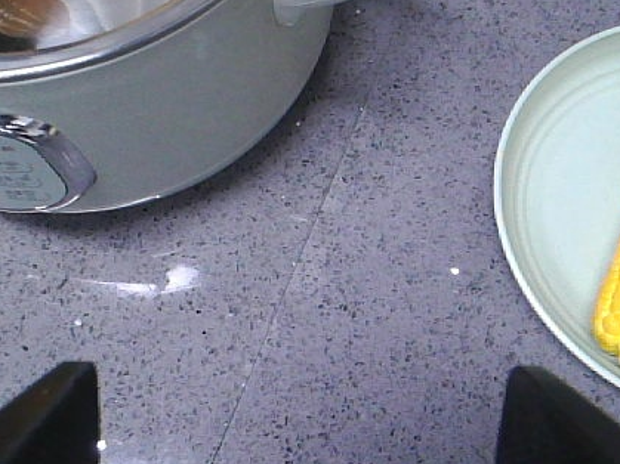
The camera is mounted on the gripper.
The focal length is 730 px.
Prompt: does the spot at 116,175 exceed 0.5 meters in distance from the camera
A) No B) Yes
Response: A) No

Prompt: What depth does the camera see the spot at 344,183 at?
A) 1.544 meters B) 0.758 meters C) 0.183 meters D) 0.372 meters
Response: D) 0.372 meters

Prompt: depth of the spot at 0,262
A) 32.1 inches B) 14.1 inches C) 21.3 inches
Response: B) 14.1 inches

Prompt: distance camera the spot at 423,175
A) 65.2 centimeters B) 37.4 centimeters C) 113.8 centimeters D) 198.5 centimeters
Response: B) 37.4 centimeters

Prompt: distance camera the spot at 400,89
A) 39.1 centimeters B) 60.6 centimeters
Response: A) 39.1 centimeters

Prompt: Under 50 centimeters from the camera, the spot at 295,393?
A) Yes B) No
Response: A) Yes

